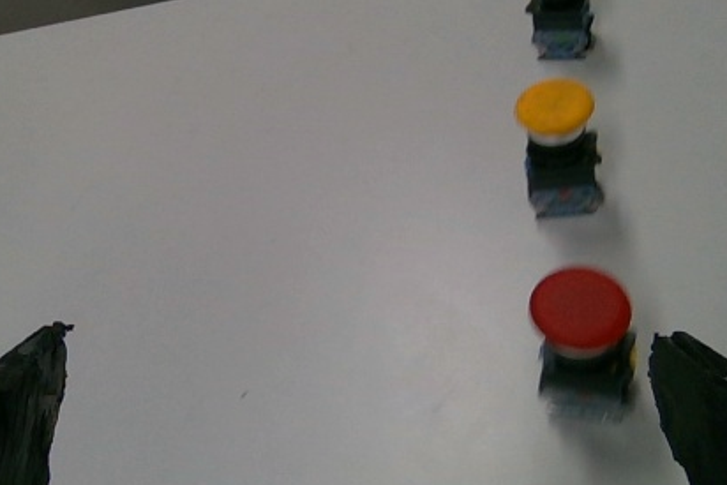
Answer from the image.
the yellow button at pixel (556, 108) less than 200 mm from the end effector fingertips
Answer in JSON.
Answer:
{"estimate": false}
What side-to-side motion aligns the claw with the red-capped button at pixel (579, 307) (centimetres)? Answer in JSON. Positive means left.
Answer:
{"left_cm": -10.8}
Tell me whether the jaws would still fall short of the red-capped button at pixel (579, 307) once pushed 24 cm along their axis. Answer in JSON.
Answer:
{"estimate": false}
